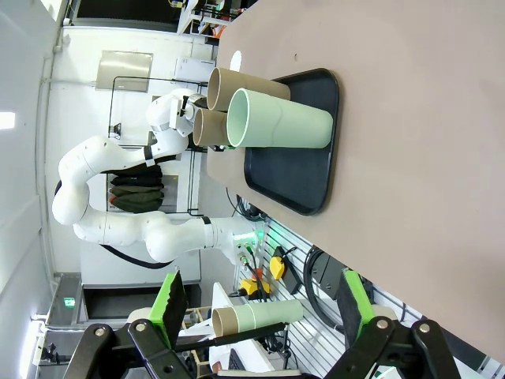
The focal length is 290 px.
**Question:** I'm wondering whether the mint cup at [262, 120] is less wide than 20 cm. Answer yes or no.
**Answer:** Yes

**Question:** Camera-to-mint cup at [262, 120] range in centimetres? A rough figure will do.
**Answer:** 38 cm

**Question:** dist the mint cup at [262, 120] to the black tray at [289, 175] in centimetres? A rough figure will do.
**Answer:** 21 cm

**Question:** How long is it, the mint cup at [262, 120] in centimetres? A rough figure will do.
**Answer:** 17 cm

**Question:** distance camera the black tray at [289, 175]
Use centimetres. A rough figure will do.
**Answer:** 58 cm

